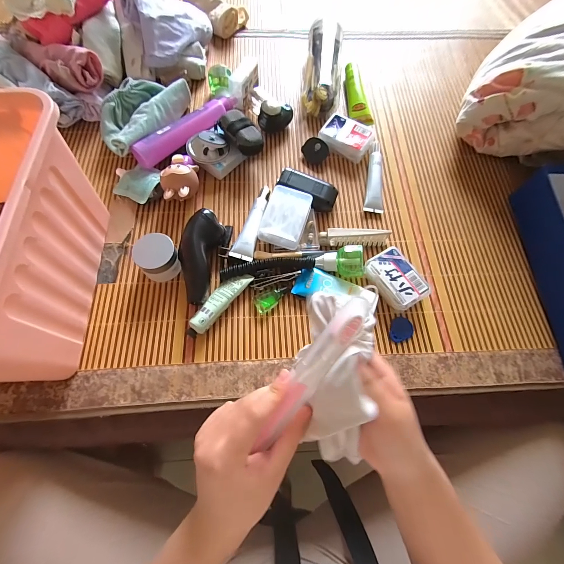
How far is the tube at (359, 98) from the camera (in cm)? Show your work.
Edges: (349, 62), (367, 125)
Actual span ≈ 12.7 cm
Span in pixels = sqrt((367 - 349)^2 + (125 - 62)^2) = 66 px
Focal length ≈ 290 px
Distance = focal length * actual span / span in pixels = 290 * 12.7 / 66 = 55.8 cm
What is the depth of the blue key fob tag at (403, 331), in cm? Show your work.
Edges: (400, 315), (400, 343)
Actual span ≈ 3.9 cm
Span in pixels = 343 - 315 = 28 px
Distance = focal length * actual span / span in pixels = 290 * 3.9 / 28 = 40.4 cm
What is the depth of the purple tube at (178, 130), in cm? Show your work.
Edges: (135, 159), (236, 101)
Actual span ≈ 19.5 cm
Span in pixels = sqrt((236 - 135)^2 + (159 - 101)^2) = 116 px
Distance = focal length * actual span / span in pixels = 290 * 19.5 / 116 = 48.8 cm
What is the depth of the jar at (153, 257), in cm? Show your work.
Edges: (156, 232), (157, 282)
Actual span ≈ 6.8 cm
Span in pixels = sqrt((157 - 156)^2 + (282 - 232)^2) = 50 px
Distance = focal length * actual span / span in pixels = 290 * 6.8 / 50 = 39.4 cm
